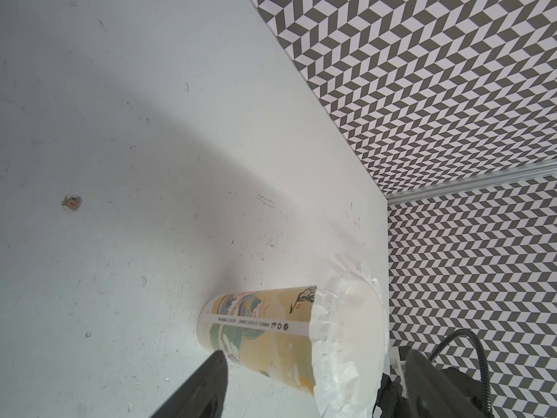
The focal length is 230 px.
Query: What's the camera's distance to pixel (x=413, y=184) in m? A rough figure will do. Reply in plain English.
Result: Pixel (x=413, y=184) appears at a camera distance of 0.81 m.
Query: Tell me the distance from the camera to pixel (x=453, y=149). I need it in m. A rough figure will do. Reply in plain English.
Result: The image puts pixel (x=453, y=149) at a depth of 0.64 m.
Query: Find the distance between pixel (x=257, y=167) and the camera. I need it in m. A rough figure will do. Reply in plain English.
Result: Measured from the camera, pixel (x=257, y=167) is 0.38 m away.
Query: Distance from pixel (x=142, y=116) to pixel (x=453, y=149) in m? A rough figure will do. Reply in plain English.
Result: The direct distance between pixel (x=453, y=149) and pixel (x=142, y=116) works out to 0.76 m.
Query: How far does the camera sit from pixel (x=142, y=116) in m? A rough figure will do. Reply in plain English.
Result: From the viewpoint of this photo, pixel (x=142, y=116) is 0.25 m away.
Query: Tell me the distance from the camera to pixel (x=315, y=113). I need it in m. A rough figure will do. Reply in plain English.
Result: Pixel (x=315, y=113) has a depth from the camera of 0.55 m.
